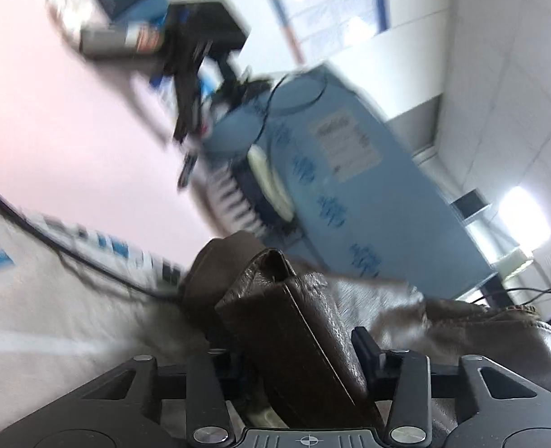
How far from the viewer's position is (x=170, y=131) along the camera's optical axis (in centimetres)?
41.6

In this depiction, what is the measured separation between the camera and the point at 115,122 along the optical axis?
0.832 ft

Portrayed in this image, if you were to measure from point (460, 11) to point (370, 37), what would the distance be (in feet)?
2.845

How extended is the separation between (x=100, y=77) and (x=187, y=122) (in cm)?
13.0

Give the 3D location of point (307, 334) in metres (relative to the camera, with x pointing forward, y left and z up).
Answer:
(0.091, -0.009, -0.031)

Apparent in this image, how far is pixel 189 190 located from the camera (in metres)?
0.363

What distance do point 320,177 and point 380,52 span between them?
2.645 meters

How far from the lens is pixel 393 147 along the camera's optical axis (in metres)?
0.429

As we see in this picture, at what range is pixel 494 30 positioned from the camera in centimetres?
186.2

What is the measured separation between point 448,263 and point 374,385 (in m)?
0.314

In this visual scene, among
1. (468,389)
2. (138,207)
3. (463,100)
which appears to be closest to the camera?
(468,389)

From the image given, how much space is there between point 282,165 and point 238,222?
138mm

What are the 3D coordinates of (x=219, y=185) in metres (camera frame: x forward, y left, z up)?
(0.390, 0.066, 0.046)

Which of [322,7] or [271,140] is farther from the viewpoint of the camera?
[322,7]

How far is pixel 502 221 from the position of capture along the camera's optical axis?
3194 mm

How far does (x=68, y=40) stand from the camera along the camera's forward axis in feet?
0.739

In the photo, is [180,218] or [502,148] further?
[502,148]

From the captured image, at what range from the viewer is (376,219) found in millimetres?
408

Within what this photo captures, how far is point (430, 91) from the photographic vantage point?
3.166m

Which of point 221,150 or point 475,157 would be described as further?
point 475,157

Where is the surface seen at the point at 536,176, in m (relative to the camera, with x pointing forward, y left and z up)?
(2.262, -2.261, 0.480)

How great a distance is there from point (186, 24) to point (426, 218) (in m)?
0.361

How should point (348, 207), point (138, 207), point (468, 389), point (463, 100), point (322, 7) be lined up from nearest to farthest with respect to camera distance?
point (468, 389) < point (138, 207) < point (348, 207) < point (322, 7) < point (463, 100)
